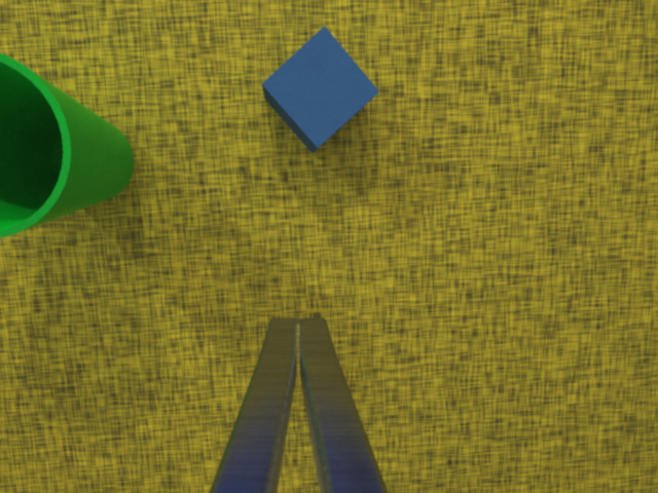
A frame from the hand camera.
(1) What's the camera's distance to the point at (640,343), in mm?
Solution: 331 millimetres
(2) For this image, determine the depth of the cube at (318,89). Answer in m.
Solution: 0.244 metres
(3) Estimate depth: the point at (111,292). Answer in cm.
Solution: 29.0 centimetres
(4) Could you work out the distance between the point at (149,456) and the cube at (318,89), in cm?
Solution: 25.9 centimetres
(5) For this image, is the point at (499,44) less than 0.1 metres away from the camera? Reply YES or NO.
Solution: NO
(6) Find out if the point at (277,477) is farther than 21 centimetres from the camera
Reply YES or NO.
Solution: NO
